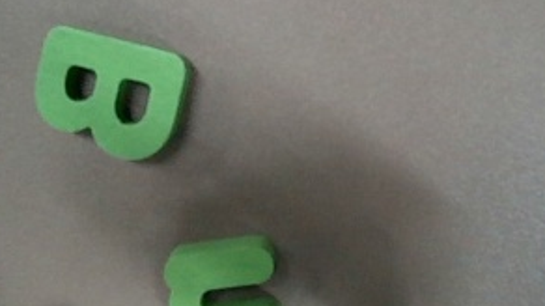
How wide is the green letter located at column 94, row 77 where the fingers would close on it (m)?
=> 0.022 m
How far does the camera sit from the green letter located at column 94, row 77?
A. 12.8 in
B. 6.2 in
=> B. 6.2 in
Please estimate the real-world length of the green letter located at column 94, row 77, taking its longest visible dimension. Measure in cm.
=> 3.1 cm
